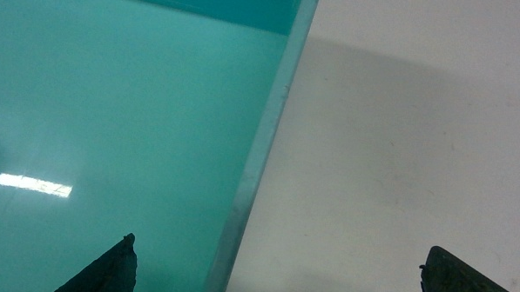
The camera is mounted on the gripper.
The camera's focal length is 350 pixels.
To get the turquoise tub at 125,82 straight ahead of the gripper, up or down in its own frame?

up

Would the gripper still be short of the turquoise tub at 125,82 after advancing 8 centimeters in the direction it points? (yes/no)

yes

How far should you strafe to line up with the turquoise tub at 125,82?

left 7.5 centimeters

